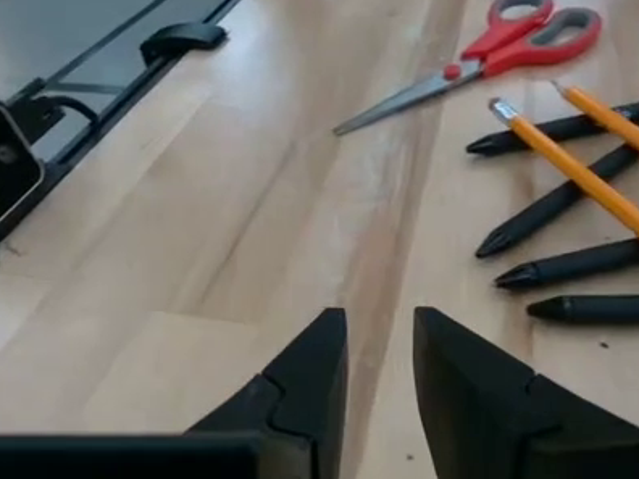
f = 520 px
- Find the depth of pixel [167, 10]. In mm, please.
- 2568 mm.
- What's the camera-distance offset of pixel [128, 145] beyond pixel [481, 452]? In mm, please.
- 219 mm.
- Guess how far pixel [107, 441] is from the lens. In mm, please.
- 35 mm.
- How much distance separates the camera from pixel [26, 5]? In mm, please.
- 2923 mm.
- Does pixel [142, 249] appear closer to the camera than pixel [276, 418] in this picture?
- No.
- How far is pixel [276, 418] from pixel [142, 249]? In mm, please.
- 182 mm.
